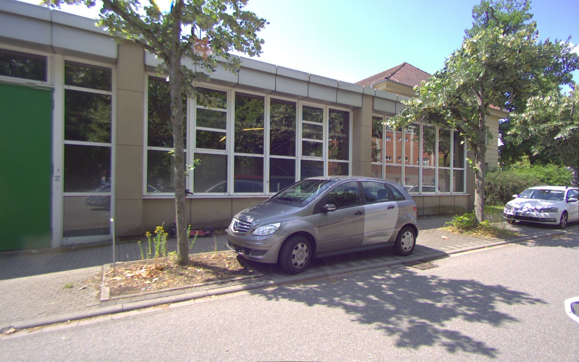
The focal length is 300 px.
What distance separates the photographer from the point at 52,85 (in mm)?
6610

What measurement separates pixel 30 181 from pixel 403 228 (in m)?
8.16

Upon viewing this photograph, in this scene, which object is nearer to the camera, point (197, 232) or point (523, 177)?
point (197, 232)

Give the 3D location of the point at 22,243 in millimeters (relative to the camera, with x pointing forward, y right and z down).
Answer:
(6408, -5816, 1247)

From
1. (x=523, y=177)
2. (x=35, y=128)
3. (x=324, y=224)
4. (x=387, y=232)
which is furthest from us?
(x=523, y=177)

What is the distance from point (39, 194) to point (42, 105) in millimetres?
1897

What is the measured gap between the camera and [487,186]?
18.8m

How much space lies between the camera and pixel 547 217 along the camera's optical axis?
10558mm

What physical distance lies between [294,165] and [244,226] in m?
5.27

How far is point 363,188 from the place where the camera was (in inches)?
303

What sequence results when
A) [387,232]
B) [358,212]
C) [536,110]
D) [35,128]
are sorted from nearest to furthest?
[358,212]
[387,232]
[35,128]
[536,110]

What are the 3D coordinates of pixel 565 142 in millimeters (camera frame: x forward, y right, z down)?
(14949, 13791, -1960)

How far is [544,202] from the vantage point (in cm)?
1069

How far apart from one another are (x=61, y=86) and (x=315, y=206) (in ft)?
20.9

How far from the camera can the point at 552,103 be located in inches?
549

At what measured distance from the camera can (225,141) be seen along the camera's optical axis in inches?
344

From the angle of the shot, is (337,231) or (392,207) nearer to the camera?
(337,231)

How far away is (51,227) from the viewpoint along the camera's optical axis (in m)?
6.67

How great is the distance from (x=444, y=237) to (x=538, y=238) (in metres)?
2.87

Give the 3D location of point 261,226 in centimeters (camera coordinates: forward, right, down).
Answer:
(494, -50, 69)

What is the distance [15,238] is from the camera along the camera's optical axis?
6.40 metres

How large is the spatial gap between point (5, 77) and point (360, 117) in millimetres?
9672

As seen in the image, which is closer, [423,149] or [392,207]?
[392,207]
